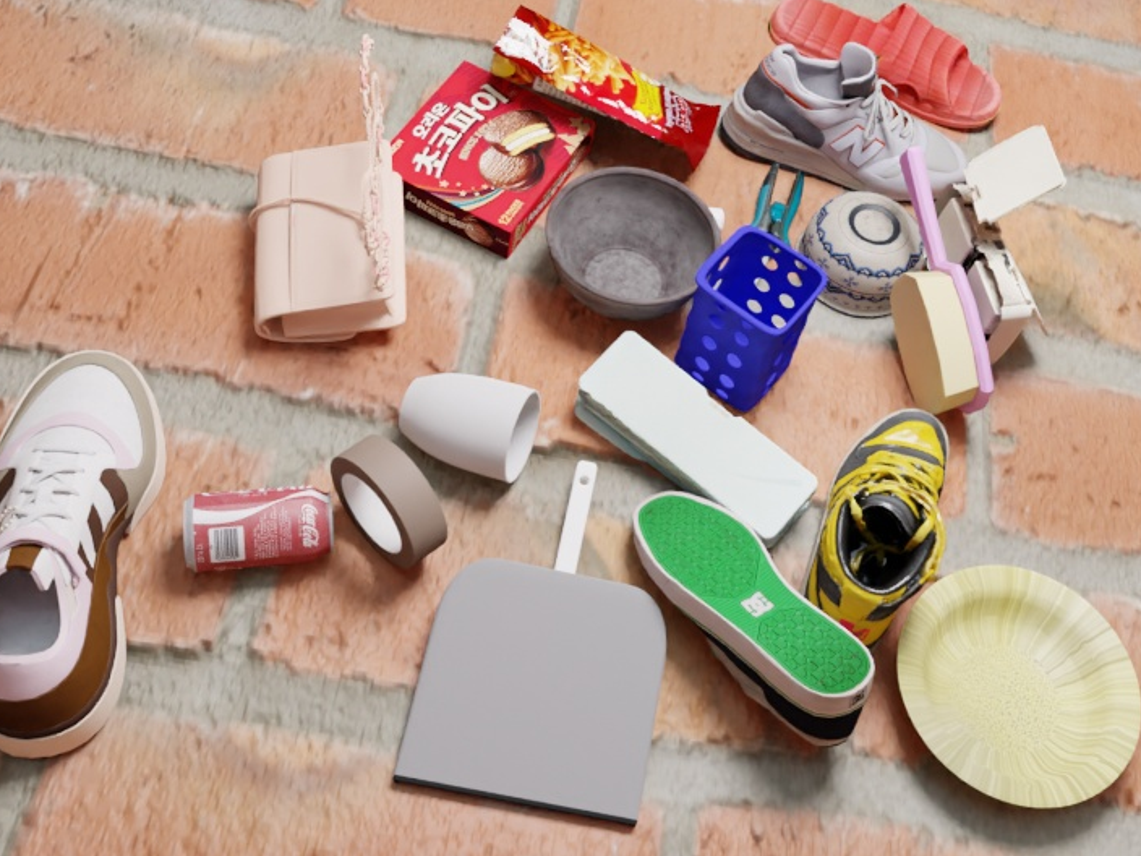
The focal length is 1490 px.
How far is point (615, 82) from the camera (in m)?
1.304
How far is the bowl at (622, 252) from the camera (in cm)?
123.7
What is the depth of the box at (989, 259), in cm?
125.7
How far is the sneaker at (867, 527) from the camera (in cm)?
111.6
